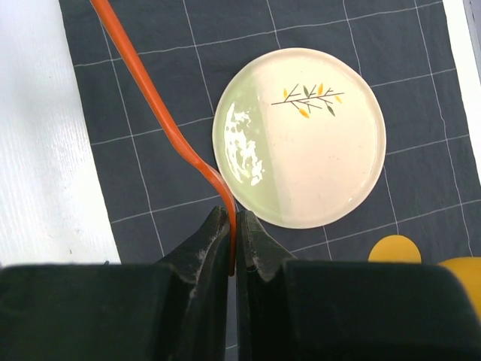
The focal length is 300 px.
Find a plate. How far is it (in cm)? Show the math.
Location: (299, 131)
Edge pixels: (253, 61), (345, 213)
Span in pixels = sqrt((345 - 253)^2 + (213 - 61)^2) = 178 px
Physical span ≈ 20.9 cm
Distance = focal length * physical span / span in pixels = 300 * 20.9 / 178 = 35.2 cm
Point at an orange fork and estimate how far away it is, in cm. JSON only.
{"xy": [106, 13], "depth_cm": 12.1}
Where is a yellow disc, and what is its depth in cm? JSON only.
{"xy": [393, 248], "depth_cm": 37.1}
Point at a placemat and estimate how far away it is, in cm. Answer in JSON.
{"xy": [192, 44], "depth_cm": 33.8}
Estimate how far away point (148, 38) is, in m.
0.33
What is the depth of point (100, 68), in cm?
32.4
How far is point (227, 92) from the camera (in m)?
0.33
